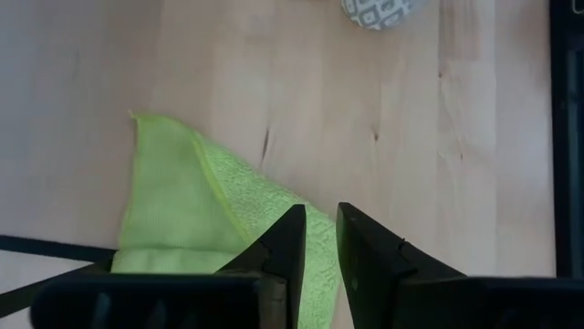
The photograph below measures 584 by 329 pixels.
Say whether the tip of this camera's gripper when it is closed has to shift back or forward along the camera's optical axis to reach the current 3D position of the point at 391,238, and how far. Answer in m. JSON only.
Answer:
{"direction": "back", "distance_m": 0.034}

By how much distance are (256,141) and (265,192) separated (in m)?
0.048

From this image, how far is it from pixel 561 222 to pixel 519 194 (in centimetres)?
3.8

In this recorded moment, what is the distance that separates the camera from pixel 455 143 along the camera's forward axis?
0.234 m

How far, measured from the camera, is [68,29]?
24.9 centimetres

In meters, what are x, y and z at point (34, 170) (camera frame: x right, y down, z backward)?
(-0.210, 0.003, -0.235)

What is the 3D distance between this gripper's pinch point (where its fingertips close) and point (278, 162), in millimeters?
129

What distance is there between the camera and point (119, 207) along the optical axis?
23.1 centimetres

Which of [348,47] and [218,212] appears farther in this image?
[348,47]

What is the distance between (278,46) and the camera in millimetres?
245

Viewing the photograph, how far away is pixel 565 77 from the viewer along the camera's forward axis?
23.7 cm

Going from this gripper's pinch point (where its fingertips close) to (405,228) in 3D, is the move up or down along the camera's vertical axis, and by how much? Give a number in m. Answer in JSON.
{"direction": "down", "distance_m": 0.028}

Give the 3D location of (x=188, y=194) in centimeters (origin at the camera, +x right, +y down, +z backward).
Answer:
(-8.2, 2.1, -22.9)

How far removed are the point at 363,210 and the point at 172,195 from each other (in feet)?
0.490

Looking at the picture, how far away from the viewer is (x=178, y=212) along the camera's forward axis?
227mm

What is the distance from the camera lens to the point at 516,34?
0.244 metres

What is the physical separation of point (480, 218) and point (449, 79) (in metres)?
0.114

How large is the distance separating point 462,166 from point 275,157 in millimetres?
148

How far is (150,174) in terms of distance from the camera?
0.762 feet

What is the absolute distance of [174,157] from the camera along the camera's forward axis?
0.232m

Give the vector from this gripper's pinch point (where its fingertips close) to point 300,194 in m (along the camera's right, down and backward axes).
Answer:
(-0.005, 0.002, -0.121)

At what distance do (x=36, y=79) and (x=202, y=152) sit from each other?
0.527 feet

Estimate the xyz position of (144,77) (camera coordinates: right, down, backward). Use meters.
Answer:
(-0.125, -0.075, -0.244)

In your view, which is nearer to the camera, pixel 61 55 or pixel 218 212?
pixel 218 212
